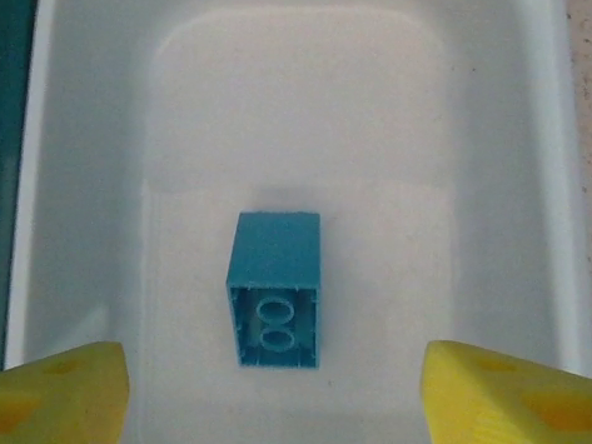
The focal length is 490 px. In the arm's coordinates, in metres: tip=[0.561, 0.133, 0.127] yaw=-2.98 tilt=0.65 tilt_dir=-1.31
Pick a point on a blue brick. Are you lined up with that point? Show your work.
Blue brick: at (275, 289)
Spot straight below the gripper: (288, 324)
Gap right in the image ≈ -0.003 m
Gap up in the image ≈ 0.012 m
Image right, in the arm's axes = (cos(yaw), sin(yaw)) = (cos(-2.98), sin(-2.98)) = (-0.987, -0.161)
Image up, in the arm's axes = (-sin(yaw), cos(yaw)) = (0.161, -0.987)
Move = gap right × image right + gap up × image up = -0.003 × (-0.987, -0.161) + 0.012 × (0.161, -0.987) = (0.005, -0.011) m
Goal = tip + move = (0.561, 0.133) + (0.005, -0.011) = (0.566, 0.122) m
Length of the move = √(0.005² + (-0.011)²) = 0.012 m
Lined up (within 0.02 m)? 0.012 < 0.02, so yes
